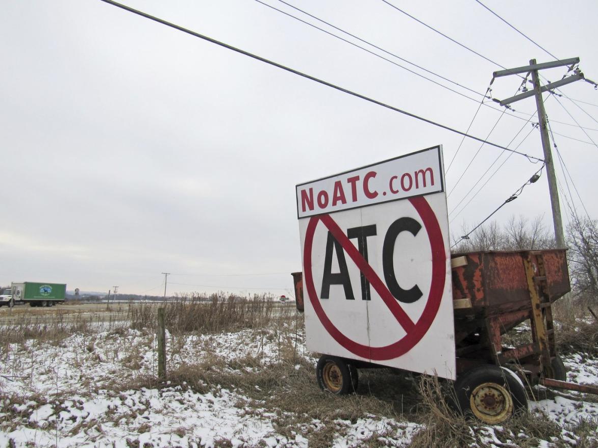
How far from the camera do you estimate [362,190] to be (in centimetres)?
462

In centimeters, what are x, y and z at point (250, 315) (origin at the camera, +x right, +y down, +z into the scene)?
(-158, 301, 1205)

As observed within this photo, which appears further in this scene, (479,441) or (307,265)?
(307,265)

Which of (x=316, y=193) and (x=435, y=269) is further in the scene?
(x=316, y=193)

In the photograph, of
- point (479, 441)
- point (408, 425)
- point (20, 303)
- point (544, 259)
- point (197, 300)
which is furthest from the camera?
point (20, 303)

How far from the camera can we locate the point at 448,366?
142 inches

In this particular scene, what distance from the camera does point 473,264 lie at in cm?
366

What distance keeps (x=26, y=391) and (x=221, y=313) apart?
674cm

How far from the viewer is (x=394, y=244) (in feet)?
13.7

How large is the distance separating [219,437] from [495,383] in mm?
2791

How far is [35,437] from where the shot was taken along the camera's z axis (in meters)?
3.59

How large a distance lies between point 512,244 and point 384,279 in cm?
3011

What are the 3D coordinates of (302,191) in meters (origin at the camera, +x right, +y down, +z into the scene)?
(0.05, -0.48, 5.39)

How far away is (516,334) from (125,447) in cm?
754

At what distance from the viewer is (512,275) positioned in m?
4.05

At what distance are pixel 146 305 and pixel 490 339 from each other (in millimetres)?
10641

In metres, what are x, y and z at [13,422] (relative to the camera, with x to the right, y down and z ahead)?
(-2.99, 2.08, 3.83)

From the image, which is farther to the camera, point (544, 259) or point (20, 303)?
point (20, 303)

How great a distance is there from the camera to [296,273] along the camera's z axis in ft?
18.7

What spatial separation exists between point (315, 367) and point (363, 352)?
8.84 ft

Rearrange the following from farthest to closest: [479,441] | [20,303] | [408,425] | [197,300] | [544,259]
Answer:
[20,303] > [197,300] > [544,259] > [408,425] > [479,441]

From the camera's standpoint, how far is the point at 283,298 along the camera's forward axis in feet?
44.5

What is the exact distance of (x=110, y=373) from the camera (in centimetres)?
623
